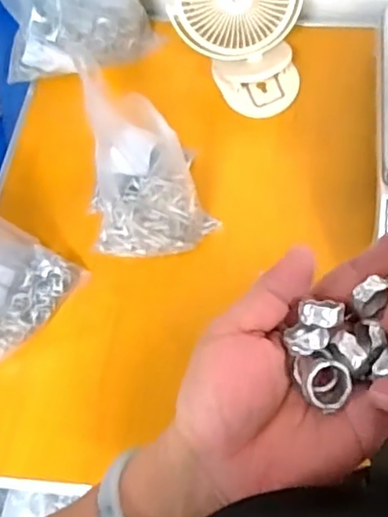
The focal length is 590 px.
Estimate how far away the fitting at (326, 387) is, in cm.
24.4
